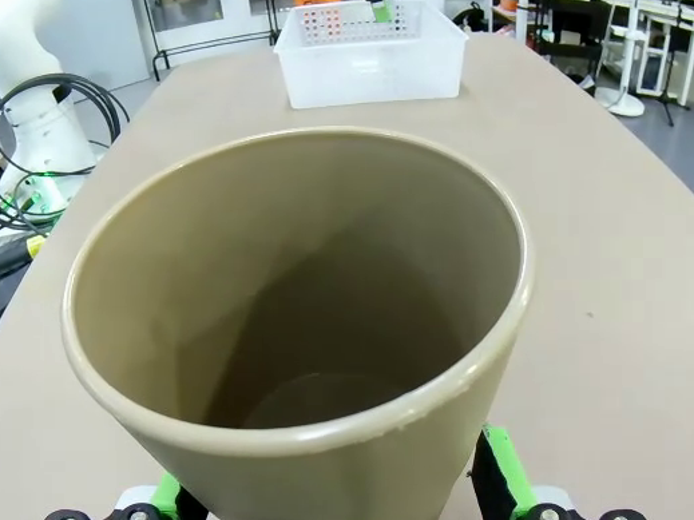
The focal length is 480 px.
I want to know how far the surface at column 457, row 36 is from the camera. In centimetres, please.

48.5

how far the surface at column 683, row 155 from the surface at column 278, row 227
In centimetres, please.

282.5

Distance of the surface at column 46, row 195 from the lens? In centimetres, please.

65.3

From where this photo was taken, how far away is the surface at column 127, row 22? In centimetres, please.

338.4

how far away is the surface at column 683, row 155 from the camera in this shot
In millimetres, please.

2171

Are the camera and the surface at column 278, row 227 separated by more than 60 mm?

Yes

